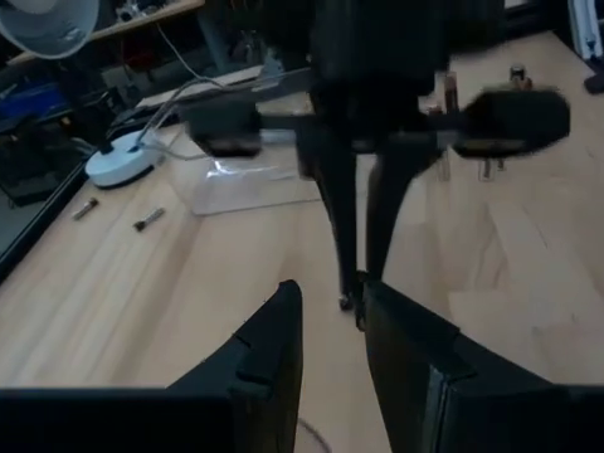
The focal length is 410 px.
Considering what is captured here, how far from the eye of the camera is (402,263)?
341mm

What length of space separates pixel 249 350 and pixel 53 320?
44.0 cm

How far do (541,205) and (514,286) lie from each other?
0.090 meters

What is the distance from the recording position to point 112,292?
42.5cm

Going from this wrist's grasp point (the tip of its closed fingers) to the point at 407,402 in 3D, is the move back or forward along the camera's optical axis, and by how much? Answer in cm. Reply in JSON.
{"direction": "back", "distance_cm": 3.5}

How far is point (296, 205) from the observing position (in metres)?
0.443

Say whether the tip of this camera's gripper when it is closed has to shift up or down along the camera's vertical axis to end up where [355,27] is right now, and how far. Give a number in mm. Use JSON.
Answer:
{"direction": "up", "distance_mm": 98}

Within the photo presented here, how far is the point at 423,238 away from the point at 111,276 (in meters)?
0.334

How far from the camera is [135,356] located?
35.0 centimetres

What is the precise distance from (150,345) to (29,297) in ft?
0.715

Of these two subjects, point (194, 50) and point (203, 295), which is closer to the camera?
point (203, 295)

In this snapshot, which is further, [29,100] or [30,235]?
[29,100]

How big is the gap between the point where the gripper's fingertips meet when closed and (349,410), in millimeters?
183

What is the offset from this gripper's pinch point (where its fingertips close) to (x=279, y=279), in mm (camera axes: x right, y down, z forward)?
(-27, 28, 259)

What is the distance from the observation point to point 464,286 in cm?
30.7

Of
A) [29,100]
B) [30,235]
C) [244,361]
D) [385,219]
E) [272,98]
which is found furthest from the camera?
[29,100]

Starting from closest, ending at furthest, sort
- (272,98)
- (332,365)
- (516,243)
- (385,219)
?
(385,219)
(332,365)
(516,243)
(272,98)

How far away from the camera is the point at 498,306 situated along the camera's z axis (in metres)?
0.287

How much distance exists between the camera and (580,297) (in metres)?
0.274

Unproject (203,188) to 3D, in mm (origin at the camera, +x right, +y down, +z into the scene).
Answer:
(-129, -50, 529)

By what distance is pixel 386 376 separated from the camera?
85 mm

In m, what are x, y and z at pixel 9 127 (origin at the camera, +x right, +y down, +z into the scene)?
(-1.897, -0.641, 2.560)

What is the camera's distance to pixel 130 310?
39.7 cm

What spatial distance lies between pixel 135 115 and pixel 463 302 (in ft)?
2.316

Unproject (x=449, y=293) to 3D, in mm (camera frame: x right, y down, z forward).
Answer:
(110, 50, 306)

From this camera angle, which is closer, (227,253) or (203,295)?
(203,295)

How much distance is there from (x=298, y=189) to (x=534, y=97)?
29.1 centimetres
